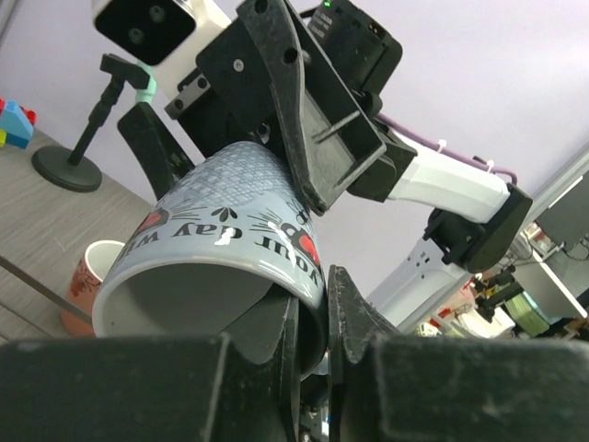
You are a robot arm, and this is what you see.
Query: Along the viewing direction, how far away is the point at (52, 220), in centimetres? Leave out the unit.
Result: 61.3
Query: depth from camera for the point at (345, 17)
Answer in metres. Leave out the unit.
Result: 0.264
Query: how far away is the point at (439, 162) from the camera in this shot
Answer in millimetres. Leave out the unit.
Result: 384
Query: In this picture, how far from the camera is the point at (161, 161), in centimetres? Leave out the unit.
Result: 21.8
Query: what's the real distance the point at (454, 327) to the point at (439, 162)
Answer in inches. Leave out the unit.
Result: 35.0
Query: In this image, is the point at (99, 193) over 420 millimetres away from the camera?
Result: Yes
